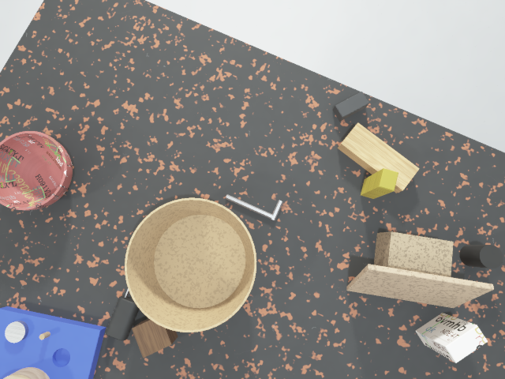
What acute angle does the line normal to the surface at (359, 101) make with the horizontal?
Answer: 90°.
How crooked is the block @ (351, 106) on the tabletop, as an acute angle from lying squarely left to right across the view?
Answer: 29°.
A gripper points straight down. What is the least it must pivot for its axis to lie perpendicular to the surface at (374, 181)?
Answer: 90°.
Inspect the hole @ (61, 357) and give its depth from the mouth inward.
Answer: 7 millimetres.
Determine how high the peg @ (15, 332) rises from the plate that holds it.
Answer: 6 millimetres.
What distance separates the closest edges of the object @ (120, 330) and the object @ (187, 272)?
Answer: 14 millimetres.
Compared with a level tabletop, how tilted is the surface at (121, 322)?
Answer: 1°.
